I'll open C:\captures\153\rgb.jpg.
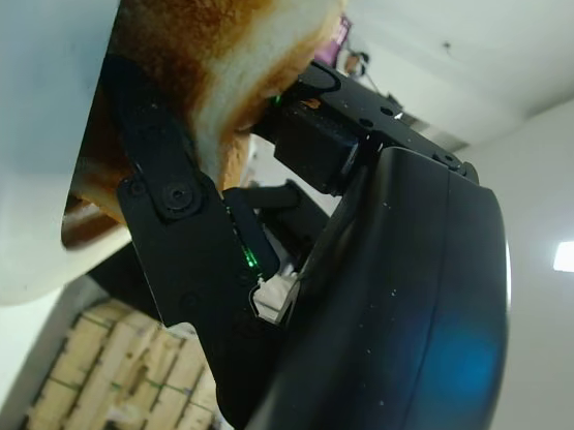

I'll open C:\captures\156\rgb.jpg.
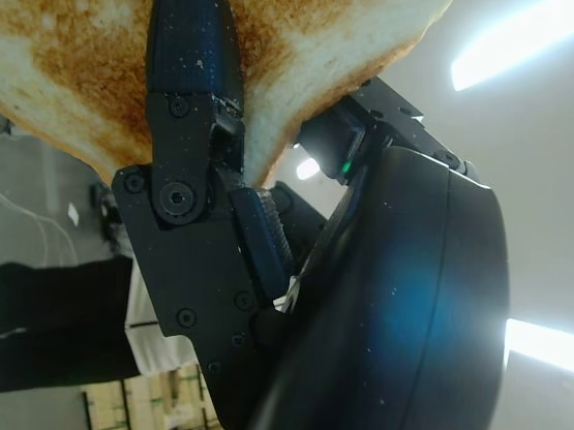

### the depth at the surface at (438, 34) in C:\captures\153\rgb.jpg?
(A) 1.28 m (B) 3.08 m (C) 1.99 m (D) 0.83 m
(B) 3.08 m

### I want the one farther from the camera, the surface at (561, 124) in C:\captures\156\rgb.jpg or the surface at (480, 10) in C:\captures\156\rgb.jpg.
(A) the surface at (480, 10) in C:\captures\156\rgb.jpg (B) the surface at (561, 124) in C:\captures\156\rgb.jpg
(A) the surface at (480, 10) in C:\captures\156\rgb.jpg

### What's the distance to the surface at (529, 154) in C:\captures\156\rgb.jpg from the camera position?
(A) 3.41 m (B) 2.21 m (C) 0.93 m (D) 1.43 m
(B) 2.21 m

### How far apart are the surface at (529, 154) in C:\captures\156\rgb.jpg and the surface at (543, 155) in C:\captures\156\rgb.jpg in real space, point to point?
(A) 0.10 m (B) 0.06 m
(A) 0.10 m

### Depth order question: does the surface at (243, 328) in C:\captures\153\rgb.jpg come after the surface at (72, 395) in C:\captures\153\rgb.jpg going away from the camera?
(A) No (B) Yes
(A) No

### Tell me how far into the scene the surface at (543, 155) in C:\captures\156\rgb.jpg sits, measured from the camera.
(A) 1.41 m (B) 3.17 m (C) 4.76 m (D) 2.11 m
(D) 2.11 m

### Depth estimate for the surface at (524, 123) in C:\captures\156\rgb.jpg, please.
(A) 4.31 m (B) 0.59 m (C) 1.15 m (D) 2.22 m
(D) 2.22 m

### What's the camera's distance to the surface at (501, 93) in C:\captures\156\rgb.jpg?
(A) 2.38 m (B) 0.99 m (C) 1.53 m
(A) 2.38 m

